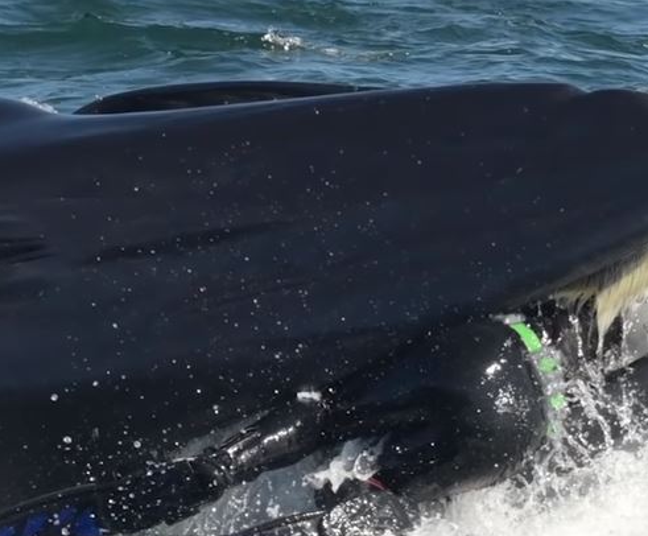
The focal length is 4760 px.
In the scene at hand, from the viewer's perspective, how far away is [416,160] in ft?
46.9

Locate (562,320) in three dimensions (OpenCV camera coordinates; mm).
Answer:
(726, 158, 14444)

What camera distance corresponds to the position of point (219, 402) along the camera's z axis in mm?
14167

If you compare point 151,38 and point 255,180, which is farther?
point 151,38

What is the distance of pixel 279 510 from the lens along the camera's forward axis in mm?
14733

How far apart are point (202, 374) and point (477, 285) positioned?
2.81 ft

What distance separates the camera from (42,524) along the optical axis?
1416 cm

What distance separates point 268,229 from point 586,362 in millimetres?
1189

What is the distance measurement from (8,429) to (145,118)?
1.21 metres

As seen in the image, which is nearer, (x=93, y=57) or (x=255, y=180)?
(x=255, y=180)

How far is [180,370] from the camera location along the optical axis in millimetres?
14091

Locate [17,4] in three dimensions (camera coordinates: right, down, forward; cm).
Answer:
(-265, -228, 4130)

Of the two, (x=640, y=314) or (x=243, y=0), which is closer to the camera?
(x=640, y=314)

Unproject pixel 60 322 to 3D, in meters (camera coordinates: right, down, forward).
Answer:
(-0.78, 0.16, 14.07)

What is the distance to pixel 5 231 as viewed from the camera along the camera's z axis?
1415 centimetres

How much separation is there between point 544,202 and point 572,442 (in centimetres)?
91

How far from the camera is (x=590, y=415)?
1461cm

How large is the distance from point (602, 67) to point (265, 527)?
954 inches

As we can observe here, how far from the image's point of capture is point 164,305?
46.3ft

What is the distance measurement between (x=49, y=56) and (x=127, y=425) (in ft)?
79.5

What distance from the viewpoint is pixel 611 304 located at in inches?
575
